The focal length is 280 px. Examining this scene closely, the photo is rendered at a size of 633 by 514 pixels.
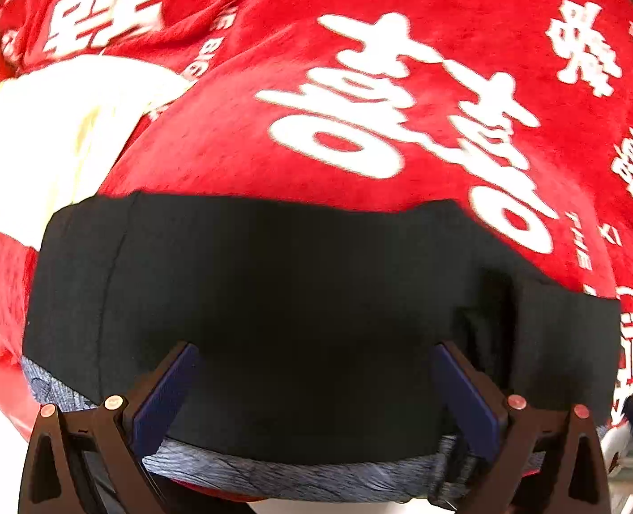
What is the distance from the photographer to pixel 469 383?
74mm

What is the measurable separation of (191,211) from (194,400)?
0.109 metres

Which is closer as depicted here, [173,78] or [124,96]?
[124,96]

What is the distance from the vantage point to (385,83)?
0.296m

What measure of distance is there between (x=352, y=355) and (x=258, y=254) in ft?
0.248

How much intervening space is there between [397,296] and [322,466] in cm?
11.0

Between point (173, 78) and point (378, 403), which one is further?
point (173, 78)

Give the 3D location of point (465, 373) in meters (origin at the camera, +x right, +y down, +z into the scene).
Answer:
(0.052, 0.040, 0.079)

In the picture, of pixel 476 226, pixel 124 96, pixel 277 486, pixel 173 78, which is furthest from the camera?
pixel 173 78

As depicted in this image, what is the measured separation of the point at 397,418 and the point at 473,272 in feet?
0.349

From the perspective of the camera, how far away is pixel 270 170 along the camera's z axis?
20.5cm

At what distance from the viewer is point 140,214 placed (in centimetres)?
14.7

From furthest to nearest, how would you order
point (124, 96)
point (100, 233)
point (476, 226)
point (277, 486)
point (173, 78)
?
point (173, 78), point (124, 96), point (476, 226), point (100, 233), point (277, 486)

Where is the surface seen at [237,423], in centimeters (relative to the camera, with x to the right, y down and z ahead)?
(-4.2, 8.9, 12.3)

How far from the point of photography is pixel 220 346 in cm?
13.3

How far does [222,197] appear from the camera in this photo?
0.158 meters

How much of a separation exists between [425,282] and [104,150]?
0.322 meters

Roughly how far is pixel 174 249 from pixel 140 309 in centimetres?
4.1

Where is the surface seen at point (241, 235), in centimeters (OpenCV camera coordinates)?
(-4.3, -1.2, 15.2)

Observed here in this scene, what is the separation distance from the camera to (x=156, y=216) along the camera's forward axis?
0.148 m

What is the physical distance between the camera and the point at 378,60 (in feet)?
0.967

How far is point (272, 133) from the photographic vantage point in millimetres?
223

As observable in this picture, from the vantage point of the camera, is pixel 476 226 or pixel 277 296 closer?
pixel 277 296
